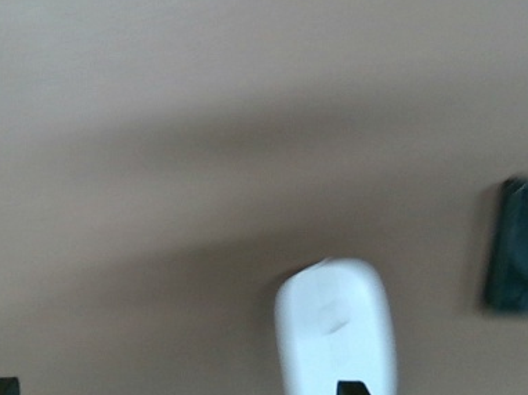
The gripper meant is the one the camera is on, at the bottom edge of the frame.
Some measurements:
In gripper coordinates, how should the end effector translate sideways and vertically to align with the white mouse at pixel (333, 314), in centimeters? right: 8.0, then down: 2.3
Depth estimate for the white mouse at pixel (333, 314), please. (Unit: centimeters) 31.1
